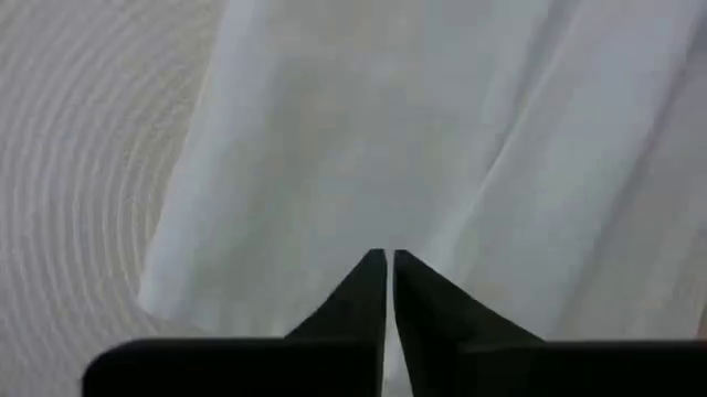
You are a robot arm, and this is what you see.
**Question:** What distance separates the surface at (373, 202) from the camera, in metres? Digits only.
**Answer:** 0.151

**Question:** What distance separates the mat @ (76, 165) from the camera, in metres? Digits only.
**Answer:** 0.139

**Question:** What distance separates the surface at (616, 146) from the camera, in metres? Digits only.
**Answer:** 0.157

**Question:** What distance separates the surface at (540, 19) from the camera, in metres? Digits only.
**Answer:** 0.148

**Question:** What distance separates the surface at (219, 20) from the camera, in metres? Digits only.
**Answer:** 0.139

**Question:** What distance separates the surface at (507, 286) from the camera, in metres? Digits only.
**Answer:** 0.159

